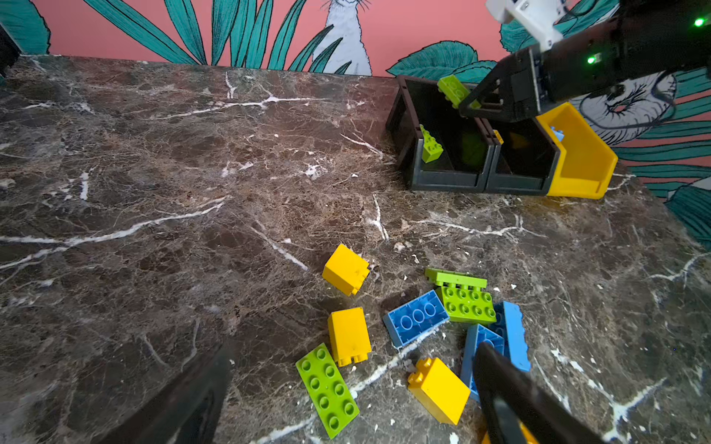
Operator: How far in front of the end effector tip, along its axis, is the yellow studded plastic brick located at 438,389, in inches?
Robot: Looks like 2.9 in.
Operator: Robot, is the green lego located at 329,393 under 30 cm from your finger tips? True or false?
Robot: True
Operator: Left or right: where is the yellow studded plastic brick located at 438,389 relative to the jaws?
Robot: I'd say right.
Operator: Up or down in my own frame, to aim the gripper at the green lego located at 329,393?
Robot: To aim directly at the green lego located at 329,393, the end effector must shift, in its own frame, down.
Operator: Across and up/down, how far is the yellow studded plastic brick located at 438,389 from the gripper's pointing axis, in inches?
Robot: The gripper should go 3.3 in to the right and 5.8 in down.
